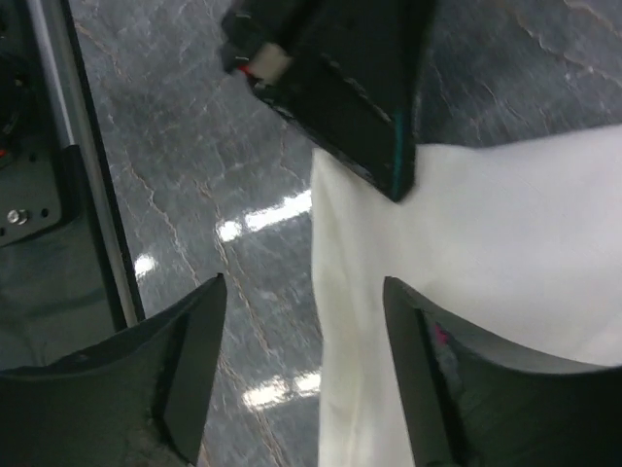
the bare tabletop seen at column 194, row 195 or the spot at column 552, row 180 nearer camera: The spot at column 552, row 180
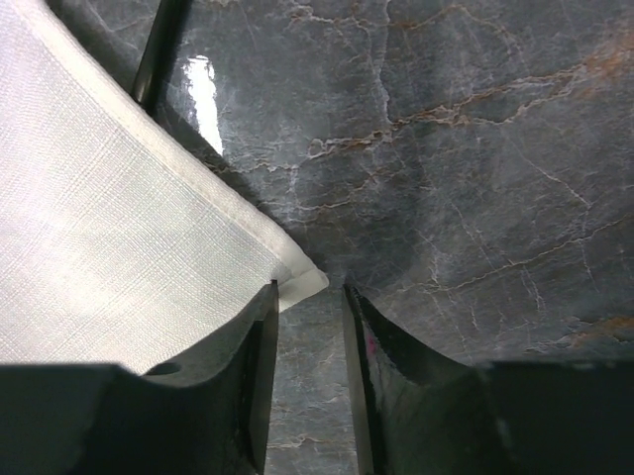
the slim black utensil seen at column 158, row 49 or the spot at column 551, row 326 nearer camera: The slim black utensil seen at column 158, row 49
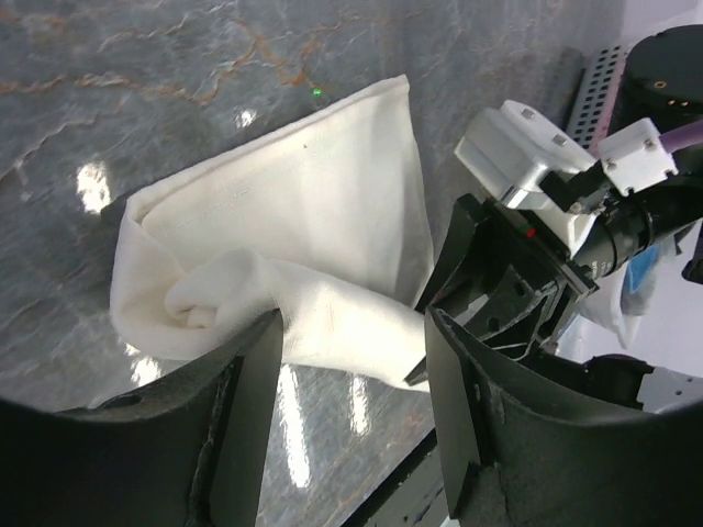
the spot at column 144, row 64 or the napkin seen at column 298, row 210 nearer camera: The spot at column 144, row 64
